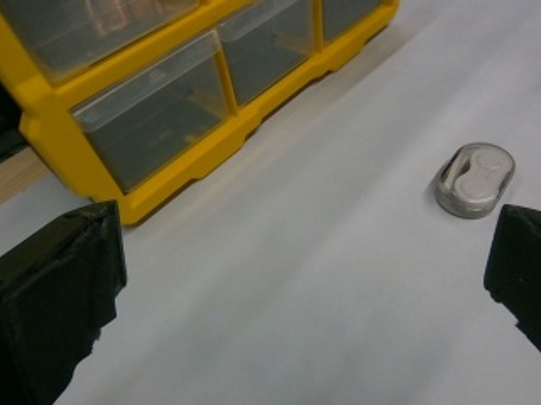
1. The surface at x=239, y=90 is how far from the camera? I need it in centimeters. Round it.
Around 32 centimeters
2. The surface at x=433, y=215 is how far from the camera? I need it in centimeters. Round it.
Around 26 centimeters
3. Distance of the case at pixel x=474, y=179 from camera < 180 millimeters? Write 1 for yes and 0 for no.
0
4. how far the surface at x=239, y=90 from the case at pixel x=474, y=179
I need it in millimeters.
Around 198 millimeters
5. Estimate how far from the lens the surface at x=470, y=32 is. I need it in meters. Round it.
Around 0.41 meters
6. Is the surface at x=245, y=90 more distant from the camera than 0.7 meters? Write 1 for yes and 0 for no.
0
